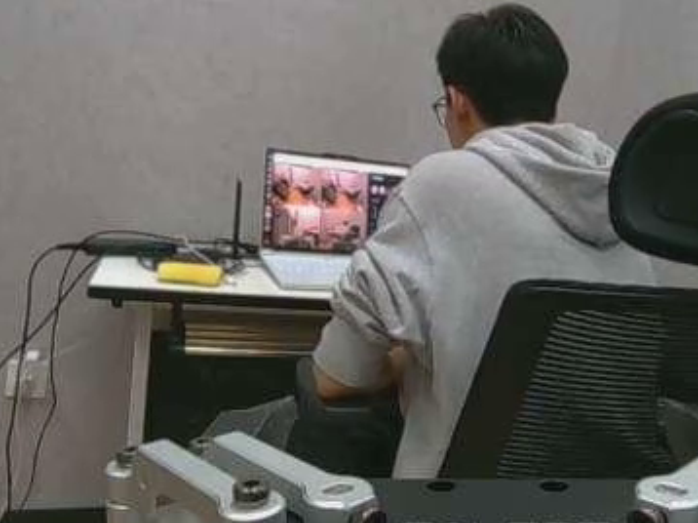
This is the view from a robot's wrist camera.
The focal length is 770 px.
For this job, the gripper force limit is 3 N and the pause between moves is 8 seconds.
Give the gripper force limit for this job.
3 N

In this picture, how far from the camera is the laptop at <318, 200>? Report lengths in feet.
5.8 feet.

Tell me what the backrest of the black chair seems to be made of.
It seems to be made of a mesh or slatted plastic material.

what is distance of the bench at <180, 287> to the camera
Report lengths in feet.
I'd say 4.7 feet.

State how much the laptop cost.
I can't tell the laptop's price from this photo.

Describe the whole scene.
A person with dark hair and glasses, wearing a grey hooded top, sits with their back mostly to the camera in front of an open laptop on a white-topped table. A yellow object and some black cables lie on the table beside a plain grey wall. A black chair is on the right, and silver metal gripper parts show along the bottom edge.

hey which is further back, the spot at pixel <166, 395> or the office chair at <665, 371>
The spot at pixel <166, 395> sits farther back.

